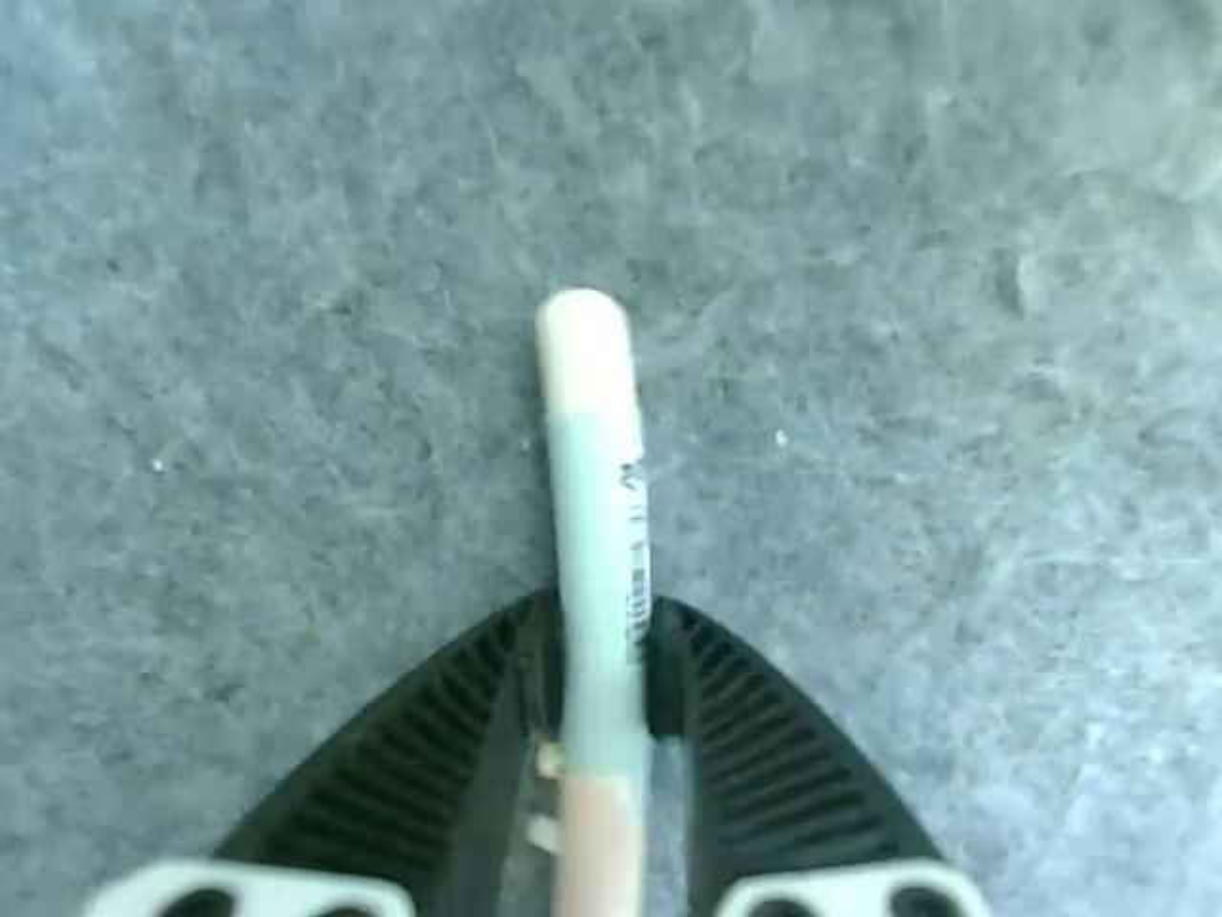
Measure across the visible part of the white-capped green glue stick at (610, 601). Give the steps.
True size ~ 1.2 cm
Edge pixels: (561, 603), (649, 601)
Size in pixels = sqrt((649 - 561)**2 + (603 - 601)**2) = 88 px
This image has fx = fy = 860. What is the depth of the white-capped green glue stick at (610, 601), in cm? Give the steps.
Depth = focal length * true size / size in pixels = 860 * 1.2 / 88 = 11.7 cm
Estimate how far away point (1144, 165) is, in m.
0.114
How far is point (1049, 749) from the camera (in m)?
0.127
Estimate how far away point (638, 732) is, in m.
0.120
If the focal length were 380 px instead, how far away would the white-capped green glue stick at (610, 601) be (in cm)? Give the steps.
Depth = focal length * true size / size in pixels = 380 * 1.2 / 88 = 5.2 cm
